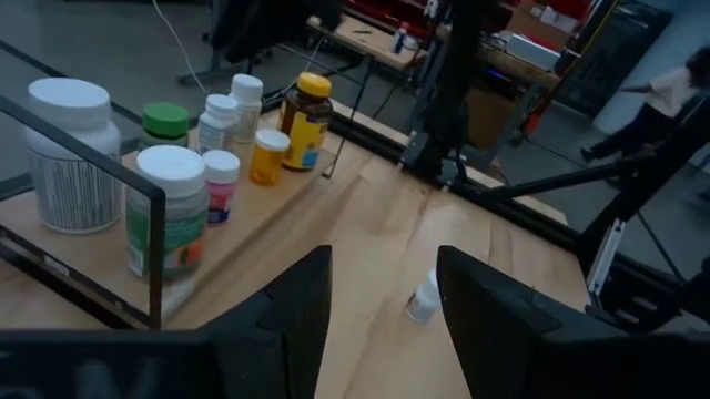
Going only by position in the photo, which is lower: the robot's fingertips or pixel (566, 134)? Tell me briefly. In the photo, the robot's fingertips appear lower than pixel (566, 134).
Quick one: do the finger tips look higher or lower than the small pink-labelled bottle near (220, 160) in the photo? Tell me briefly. In the photo, the finger tips appear lower than the small pink-labelled bottle near (220, 160).
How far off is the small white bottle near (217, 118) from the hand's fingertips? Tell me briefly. I estimate 422 millimetres.
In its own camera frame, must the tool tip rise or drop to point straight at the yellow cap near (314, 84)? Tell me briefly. It's up.
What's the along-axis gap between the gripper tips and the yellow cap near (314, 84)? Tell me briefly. 414 millimetres in the pointing direction.
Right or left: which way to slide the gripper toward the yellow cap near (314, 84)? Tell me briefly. Easy: left.
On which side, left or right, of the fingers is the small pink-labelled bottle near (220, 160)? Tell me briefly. The small pink-labelled bottle near (220, 160)? left.
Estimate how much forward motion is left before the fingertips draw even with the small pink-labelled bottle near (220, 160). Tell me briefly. I'd say 270 millimetres.
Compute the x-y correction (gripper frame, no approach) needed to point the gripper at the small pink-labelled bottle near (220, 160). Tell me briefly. You'd move 154 millimetres left and 30 millimetres down.
